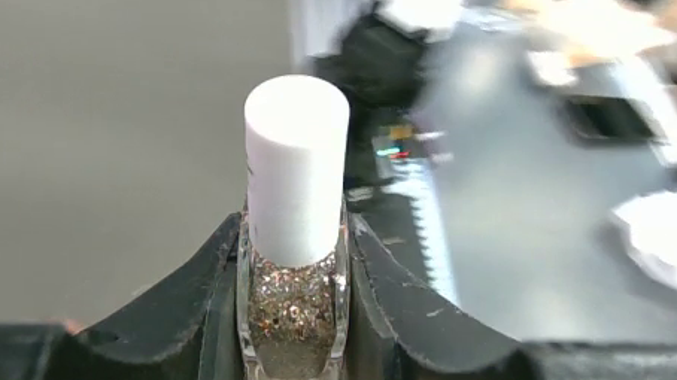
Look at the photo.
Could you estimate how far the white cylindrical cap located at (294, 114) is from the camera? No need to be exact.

3in

